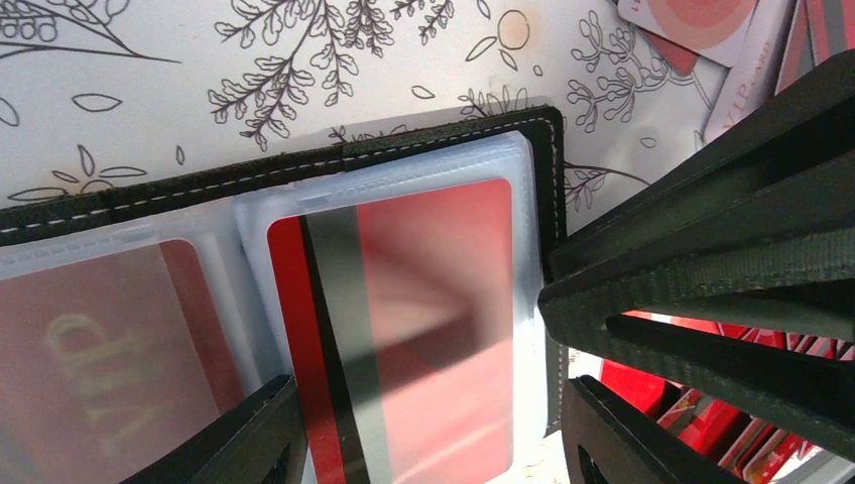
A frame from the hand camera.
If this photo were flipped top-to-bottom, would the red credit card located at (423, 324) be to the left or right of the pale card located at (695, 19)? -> left
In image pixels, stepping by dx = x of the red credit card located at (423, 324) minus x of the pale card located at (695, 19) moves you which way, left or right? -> left
